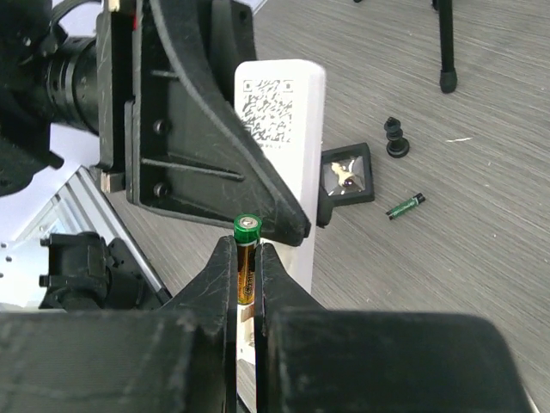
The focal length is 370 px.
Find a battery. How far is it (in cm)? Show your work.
Position in the image: (397, 211)
Endpoints: (388, 216), (423, 196)
Apparent size = √((423 - 388)² + (216 - 196)²) = 40 px
Real size ≈ 4.2 cm
Depth = focal length × real size / apparent size = 370 × 4.2 / 40 = 38.9 cm
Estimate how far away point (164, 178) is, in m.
0.179
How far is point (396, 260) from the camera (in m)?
0.390
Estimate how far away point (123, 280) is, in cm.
48.7
